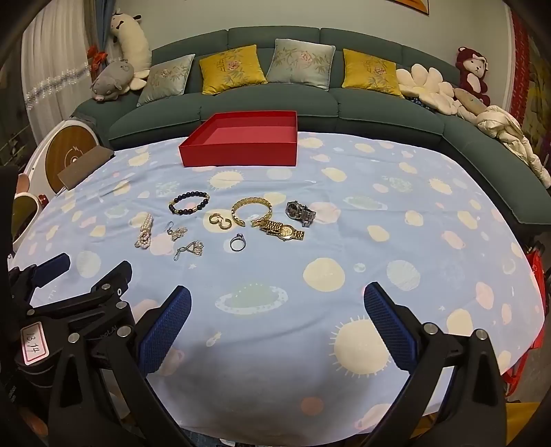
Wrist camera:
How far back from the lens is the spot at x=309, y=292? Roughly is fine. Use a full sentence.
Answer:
Relative to the camera, the spot at x=309, y=292 sits at a depth of 22 cm.
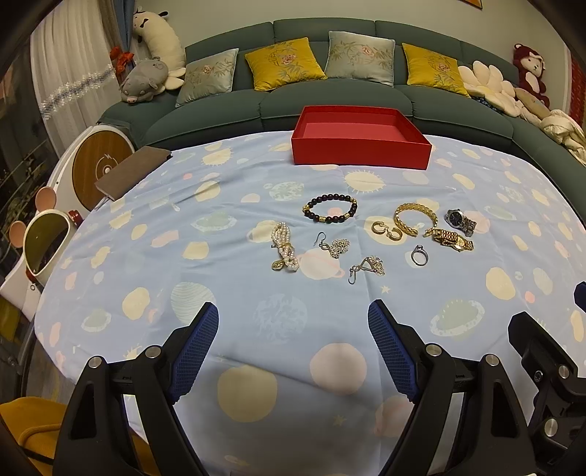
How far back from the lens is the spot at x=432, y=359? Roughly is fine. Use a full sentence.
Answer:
Relative to the camera, the spot at x=432, y=359 sits at a depth of 6 cm.
